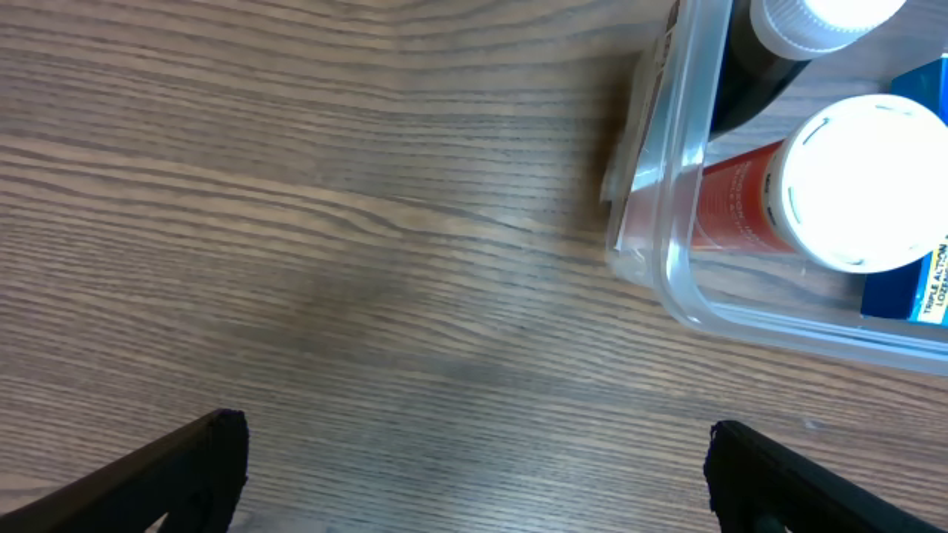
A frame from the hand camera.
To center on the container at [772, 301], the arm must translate right.
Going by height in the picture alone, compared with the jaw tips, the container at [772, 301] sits higher.
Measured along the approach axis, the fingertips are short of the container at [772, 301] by 13.1 centimeters.
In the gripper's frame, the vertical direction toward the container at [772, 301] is down.
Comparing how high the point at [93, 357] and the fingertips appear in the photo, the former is higher.
